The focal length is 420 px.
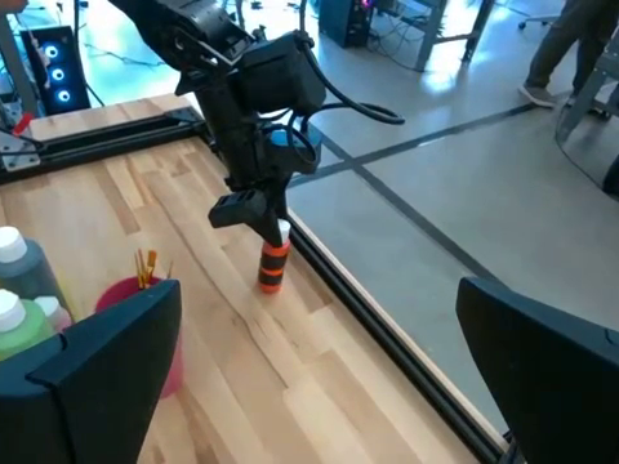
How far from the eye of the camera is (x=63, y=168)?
690 mm

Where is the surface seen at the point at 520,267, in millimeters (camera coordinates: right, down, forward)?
(923, 155, 1885)

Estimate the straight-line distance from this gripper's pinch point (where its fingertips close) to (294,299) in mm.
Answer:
457

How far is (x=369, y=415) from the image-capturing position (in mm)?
462

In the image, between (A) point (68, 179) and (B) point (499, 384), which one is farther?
(A) point (68, 179)

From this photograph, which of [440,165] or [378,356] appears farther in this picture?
[440,165]

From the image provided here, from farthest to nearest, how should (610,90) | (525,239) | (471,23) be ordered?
1. (471,23)
2. (610,90)
3. (525,239)

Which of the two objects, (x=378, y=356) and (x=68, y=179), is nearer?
(x=378, y=356)

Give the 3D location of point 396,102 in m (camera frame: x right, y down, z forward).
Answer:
(0.586, -0.878, 2.869)

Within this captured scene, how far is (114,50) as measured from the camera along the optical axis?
2896 millimetres

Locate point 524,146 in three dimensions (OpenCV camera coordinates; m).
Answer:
(1.326, -0.532, 2.650)

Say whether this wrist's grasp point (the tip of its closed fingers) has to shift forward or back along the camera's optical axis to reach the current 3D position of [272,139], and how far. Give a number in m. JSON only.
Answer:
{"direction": "forward", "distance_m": 0.337}

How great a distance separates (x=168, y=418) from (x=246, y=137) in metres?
0.30

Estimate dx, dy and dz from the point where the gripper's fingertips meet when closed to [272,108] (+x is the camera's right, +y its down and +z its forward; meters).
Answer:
(-0.042, -0.138, 0.300)

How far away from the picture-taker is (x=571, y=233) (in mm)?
2102

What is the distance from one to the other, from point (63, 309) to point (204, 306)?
167 mm

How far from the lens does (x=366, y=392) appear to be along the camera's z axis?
1.578 ft

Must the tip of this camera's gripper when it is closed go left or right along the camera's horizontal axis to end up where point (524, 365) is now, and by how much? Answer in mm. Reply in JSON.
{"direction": "right", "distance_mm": 38}

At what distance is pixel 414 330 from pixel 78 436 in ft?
5.26

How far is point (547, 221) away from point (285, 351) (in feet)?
6.76

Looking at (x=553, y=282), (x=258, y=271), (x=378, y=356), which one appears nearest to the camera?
(x=378, y=356)

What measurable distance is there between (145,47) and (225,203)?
10.129ft

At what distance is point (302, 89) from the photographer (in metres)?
0.39

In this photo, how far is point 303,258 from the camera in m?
0.62

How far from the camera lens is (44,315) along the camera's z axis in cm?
34.6

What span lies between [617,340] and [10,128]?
0.86 meters

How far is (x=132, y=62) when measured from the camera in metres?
2.78
